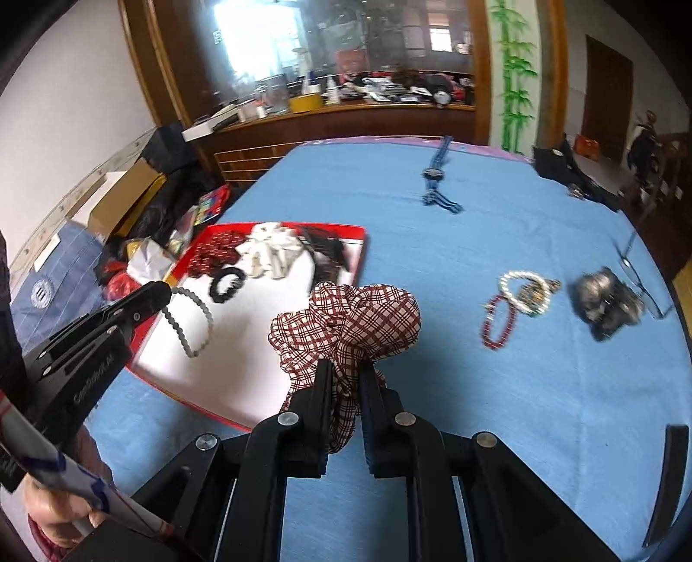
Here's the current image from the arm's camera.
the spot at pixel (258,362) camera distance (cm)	25.6
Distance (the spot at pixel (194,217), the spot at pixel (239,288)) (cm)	89.6
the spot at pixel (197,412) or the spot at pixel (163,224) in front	spot at pixel (197,412)
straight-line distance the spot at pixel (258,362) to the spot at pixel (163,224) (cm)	93.1
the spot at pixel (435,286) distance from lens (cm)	29.1
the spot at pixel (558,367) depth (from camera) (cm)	19.9
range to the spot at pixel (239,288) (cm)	32.3
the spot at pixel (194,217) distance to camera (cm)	98.3
